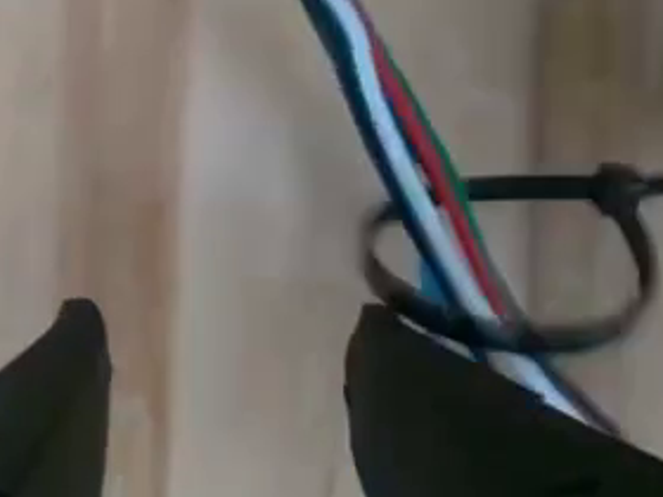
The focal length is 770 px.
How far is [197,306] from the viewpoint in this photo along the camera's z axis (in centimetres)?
14.8

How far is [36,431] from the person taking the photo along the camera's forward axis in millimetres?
64

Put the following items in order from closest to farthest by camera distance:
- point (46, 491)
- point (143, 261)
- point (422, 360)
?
1. point (46, 491)
2. point (422, 360)
3. point (143, 261)

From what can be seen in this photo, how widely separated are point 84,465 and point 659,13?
0.145 m

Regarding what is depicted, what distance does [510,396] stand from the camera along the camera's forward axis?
0.270 ft

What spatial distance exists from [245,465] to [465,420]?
0.271ft

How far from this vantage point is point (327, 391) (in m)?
0.154

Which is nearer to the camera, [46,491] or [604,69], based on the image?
[46,491]

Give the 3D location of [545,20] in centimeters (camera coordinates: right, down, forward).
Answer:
(4.2, -4.6, 16.3)

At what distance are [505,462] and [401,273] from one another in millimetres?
87

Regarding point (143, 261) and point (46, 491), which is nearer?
point (46, 491)

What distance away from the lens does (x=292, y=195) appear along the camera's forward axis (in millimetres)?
152

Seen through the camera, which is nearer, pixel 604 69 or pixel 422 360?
pixel 422 360

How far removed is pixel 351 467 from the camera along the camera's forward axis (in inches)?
6.09

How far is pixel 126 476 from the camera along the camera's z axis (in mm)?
145

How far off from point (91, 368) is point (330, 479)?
84 millimetres

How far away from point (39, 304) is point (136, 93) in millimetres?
45

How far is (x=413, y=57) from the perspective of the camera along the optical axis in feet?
0.516

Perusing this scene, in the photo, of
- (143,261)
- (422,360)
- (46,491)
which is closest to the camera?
(46,491)

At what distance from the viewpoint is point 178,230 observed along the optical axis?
5.79 inches

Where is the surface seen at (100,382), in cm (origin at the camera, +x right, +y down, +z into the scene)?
(-2.6, 1.6, 8.5)

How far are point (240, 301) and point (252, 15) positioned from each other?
5.7 centimetres

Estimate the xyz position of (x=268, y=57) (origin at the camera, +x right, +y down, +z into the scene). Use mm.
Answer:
(-13, -38, 151)
